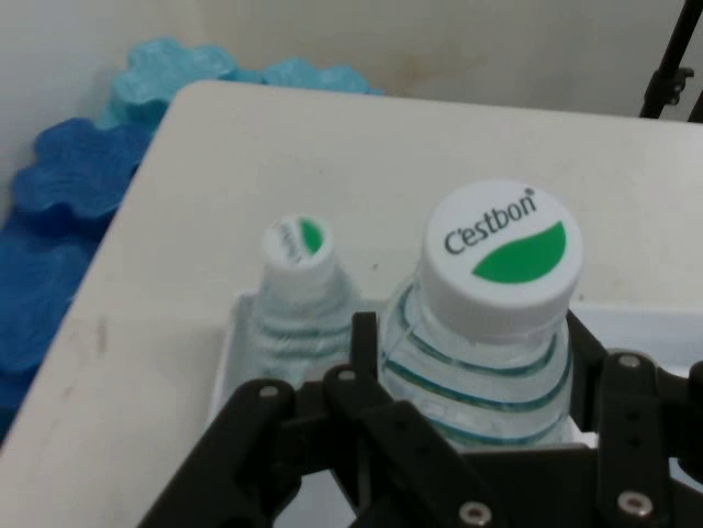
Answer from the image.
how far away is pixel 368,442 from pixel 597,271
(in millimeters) 448
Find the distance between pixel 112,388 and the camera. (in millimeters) 469
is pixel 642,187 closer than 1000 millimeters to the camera yes
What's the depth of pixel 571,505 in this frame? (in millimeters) 104
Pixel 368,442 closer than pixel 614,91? yes
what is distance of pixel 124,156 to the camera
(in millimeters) 656
